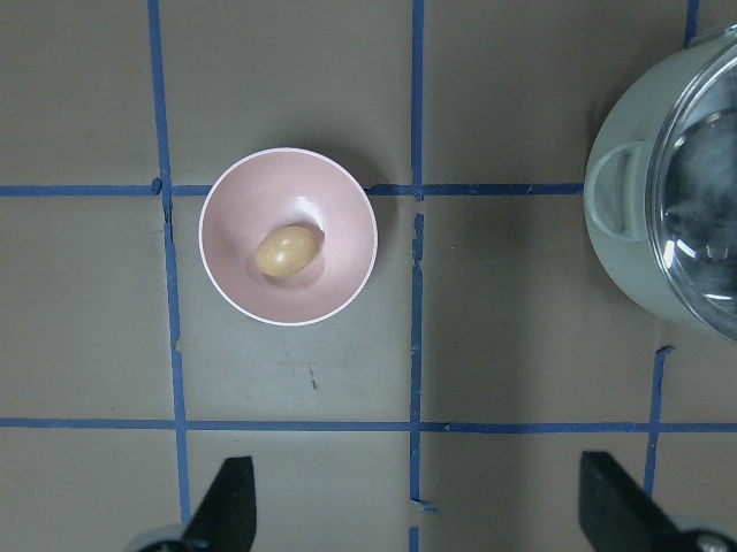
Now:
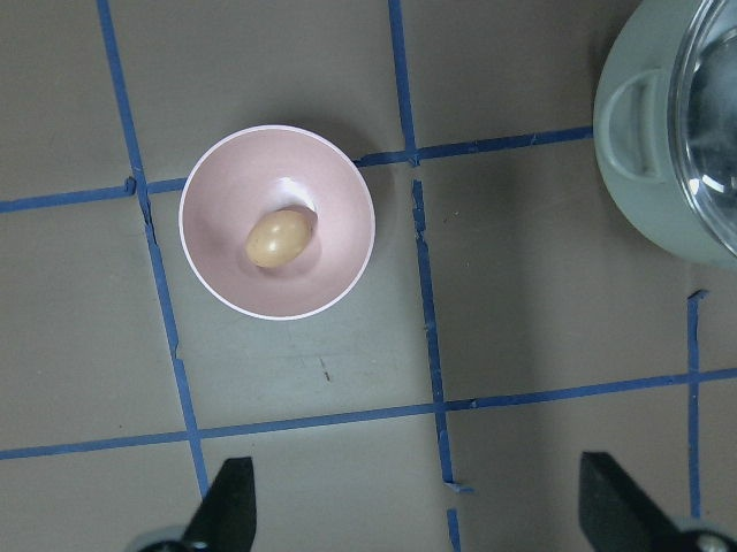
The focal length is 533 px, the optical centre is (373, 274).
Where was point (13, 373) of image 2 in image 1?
[19, 345]
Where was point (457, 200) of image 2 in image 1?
[454, 236]
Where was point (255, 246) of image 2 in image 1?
[264, 255]
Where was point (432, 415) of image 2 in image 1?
[407, 434]
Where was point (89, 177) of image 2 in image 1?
[119, 173]
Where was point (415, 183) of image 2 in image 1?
[417, 216]
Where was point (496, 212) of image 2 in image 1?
[489, 251]
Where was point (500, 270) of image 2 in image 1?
[486, 305]
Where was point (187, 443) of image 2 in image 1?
[173, 432]
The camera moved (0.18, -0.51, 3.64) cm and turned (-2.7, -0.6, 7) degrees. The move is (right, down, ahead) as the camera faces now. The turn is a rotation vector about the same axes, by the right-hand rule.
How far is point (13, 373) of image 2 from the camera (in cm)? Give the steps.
In image 1: (19, 345)
Lens distortion: small
With the camera's turn undone = (19, 345) rotated by (2.7, 0.6, -7) degrees = (39, 361)
Shift in x = 39 - 13 = 26 px
Pixels from centre = 39 - 373 = -334 px
Depth = (focal length * move right - pixels from centre * move ahead) / shift = (533 * 0.18 - (-334) * 3.64) / 26 = (95.94 - (-1215.76)) / 26 = 1311.7 / 26 = 50.5 cm
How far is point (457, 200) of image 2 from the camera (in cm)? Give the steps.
In image 1: (454, 236)
Lens distortion: small
With the camera's turn undone = (454, 236) rotated by (2.7, 0.6, -7) degrees = (453, 201)
Shift in x = 453 - 457 = -4 px, too small to triangulate
Depth by eye ~ 46.5 cm
